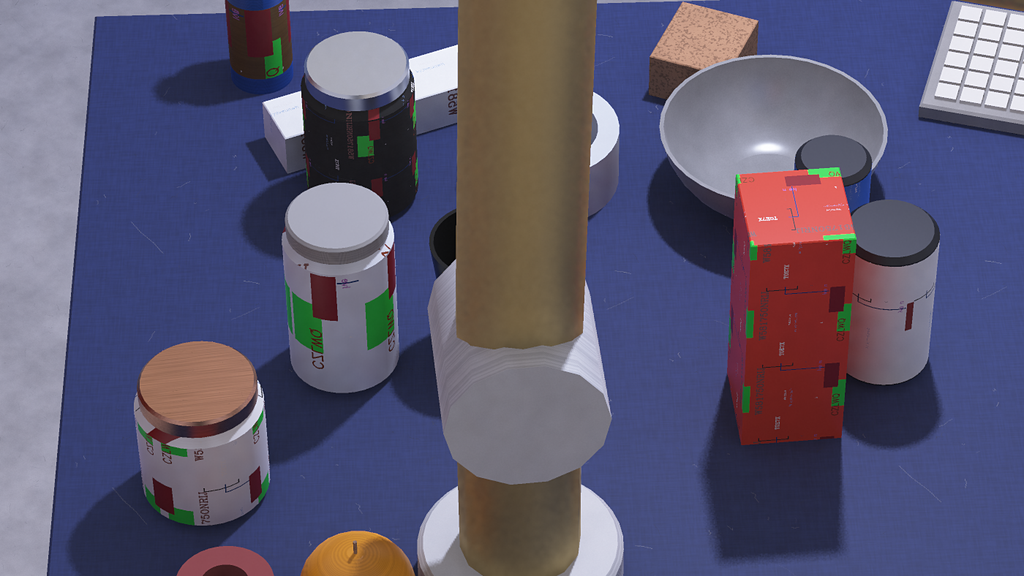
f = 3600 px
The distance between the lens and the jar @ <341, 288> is two hundred forty-three centimetres.
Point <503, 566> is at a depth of two hundred thirty-two centimetres.
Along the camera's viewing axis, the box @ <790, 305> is two hundred thirty-seven centimetres out.
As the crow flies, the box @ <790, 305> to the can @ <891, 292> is ten centimetres.
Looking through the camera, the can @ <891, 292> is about two hundred forty-four centimetres away.
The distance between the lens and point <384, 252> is two hundred forty-three centimetres.
